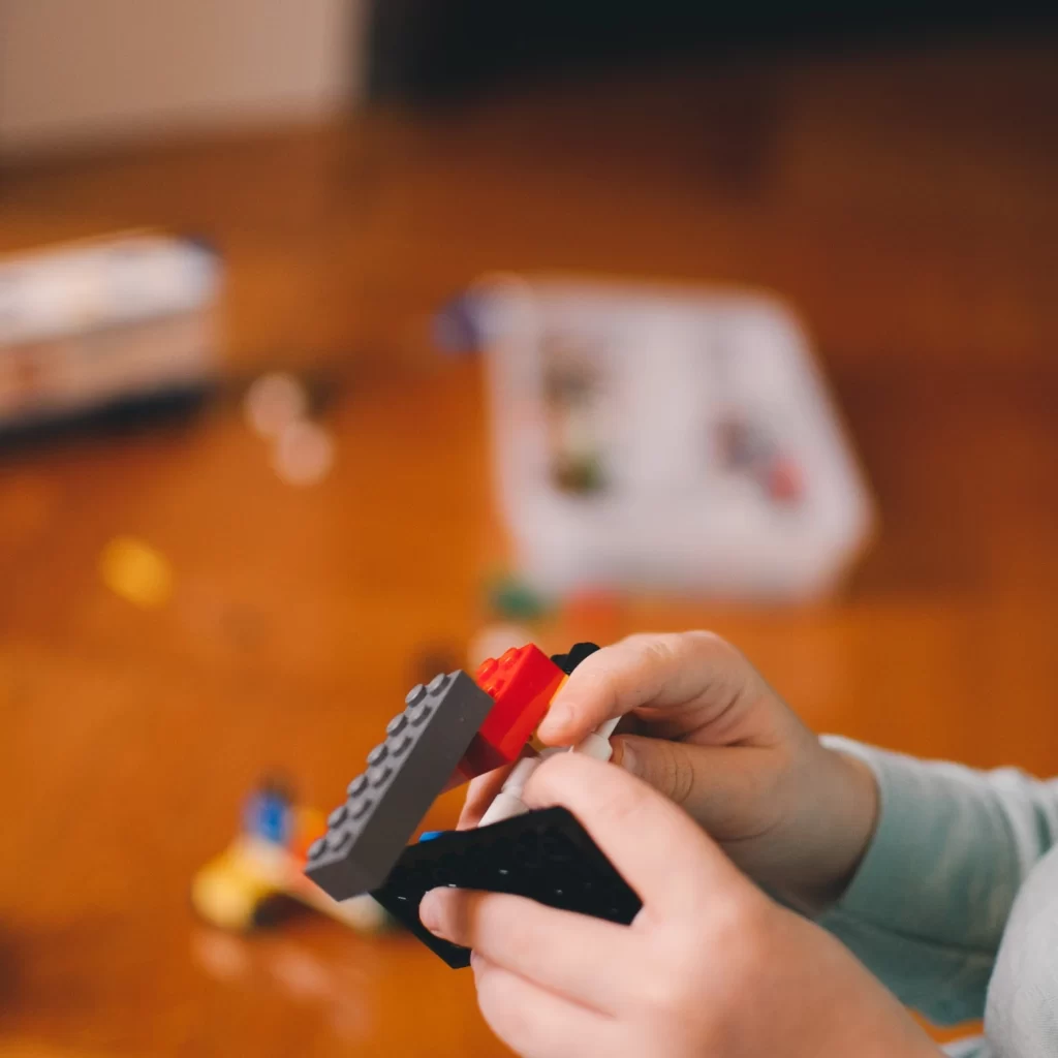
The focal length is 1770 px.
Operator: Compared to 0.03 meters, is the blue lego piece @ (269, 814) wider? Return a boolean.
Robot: false
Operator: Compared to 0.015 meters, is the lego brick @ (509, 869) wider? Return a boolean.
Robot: true
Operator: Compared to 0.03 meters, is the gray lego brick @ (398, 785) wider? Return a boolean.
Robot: false
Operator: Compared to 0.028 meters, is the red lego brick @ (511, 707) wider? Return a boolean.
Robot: false
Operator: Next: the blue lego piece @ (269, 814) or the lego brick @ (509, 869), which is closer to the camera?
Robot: I'd say the lego brick.
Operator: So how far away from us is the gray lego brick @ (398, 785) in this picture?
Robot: I'd say 0.32 meters.
